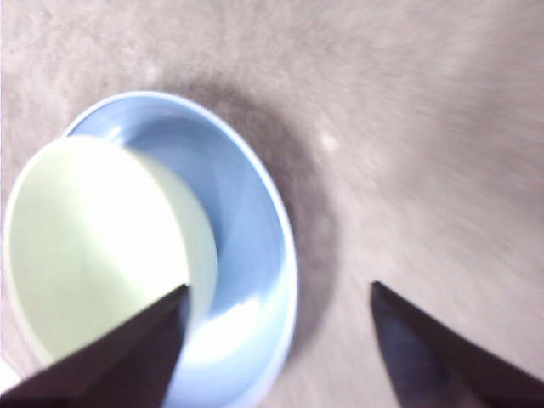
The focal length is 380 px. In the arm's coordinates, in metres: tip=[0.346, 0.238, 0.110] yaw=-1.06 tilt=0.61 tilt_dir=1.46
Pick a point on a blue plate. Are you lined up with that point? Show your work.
Blue plate: pixel (231, 361)
Going straight down, the gripper lands at: (356, 259)
Error right in the image ≈ -0.070 m
Error up in the image ≈ -0.064 m
Image right, in the arm's axes = (cos(yaw), sin(yaw)) = (cos(-1.06), sin(-1.06)) = (0.489, -0.872)
Image up, in the arm's axes = (-sin(yaw), cos(yaw)) = (0.872, 0.489)
Move = error right · image right + error up · image up = -0.070 · (0.489, -0.872) + (-0.064) · (0.872, 0.489) = (-0.090, 0.030) m
Target = tip + move = (0.346, 0.238) + (-0.090, 0.030) = (0.256, 0.268) m
Distance to move = √((-0.090)² + 0.030²) = 0.095 m
Lined up (within 0.02 m)? 0.095 ≥ 0.02, so no
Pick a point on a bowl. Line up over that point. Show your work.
Bowl: pixel (108, 231)
Going straight down, the gripper lands at: (356, 259)
Error right in the image ≈ -0.151 m
Error up in the image ≈ 0.007 m
Image right, in the arm's axes = (cos(yaw), sin(yaw)) = (cos(-1.06), sin(-1.06)) = (0.489, -0.872)
Image up, in the arm's axes = (-sin(yaw), cos(yaw)) = (0.872, 0.489)
Move = error right · image right + error up · image up = -0.151 · (0.489, -0.872) + 0.007 · (0.872, 0.489) = (-0.068, 0.135) m
Target = tip + move = (0.346, 0.238) + (-0.068, 0.135) = (0.278, 0.373) m
Distance to move = √((-0.068)² + 0.135²) = 0.151 m
Lined up to begin with (within 0.02 m)? 0.151 ≥ 0.02, so no
